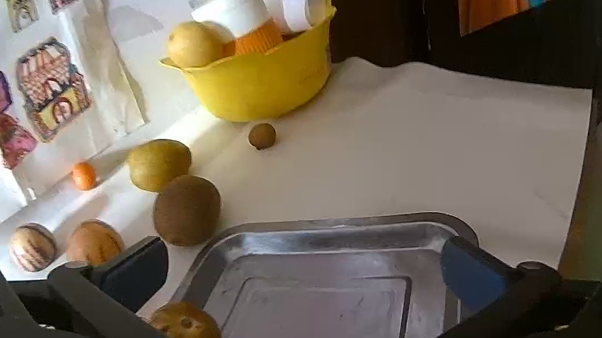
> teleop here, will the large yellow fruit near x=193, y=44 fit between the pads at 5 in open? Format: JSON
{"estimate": true}
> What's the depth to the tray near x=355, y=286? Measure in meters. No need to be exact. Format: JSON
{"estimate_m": 0.26}
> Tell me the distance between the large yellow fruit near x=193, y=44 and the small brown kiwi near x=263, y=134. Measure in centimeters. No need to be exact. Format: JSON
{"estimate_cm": 12}
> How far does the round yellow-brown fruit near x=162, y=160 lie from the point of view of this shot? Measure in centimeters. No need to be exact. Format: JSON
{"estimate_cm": 40}
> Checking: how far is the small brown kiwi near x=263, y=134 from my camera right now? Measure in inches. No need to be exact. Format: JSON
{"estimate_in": 17}
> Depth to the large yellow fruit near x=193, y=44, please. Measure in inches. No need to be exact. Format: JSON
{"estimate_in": 16}
